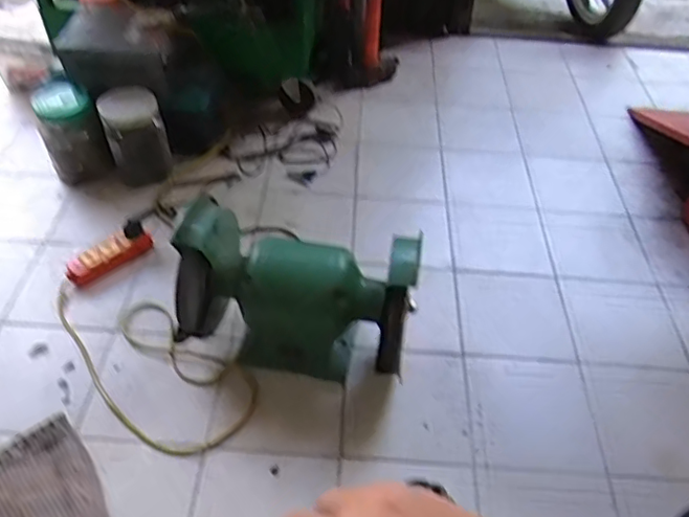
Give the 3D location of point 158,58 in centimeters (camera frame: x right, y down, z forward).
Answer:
(-36.6, -39.4, 118.2)

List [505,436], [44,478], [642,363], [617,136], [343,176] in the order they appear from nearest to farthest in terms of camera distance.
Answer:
[44,478], [505,436], [642,363], [343,176], [617,136]

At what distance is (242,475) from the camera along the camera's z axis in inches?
33.52

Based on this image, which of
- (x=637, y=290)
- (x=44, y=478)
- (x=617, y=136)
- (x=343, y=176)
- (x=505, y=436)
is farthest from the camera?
(x=617, y=136)

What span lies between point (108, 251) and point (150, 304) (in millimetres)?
134

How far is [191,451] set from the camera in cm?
88.1

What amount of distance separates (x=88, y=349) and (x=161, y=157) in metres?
0.442

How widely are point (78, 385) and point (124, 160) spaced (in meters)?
0.481

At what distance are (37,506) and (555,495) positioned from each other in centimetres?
71.5

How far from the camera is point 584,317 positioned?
110.6 cm

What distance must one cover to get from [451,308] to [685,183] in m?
0.646

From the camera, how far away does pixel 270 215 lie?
1.235 meters

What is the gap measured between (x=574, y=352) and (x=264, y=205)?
0.664 meters

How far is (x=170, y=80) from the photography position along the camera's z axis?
4.005 feet

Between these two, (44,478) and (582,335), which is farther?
(582,335)

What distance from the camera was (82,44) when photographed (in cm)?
118.4

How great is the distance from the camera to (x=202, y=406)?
3.052 ft

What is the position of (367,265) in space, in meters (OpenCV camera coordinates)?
(0.043, 0.013, 1.142)

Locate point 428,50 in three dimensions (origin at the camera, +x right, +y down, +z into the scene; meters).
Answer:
(0.249, -0.615, 1.778)

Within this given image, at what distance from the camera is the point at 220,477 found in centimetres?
84.6

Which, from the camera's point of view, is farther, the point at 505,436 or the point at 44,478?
the point at 505,436

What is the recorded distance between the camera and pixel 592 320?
3.610 feet

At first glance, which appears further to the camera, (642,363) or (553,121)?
(553,121)
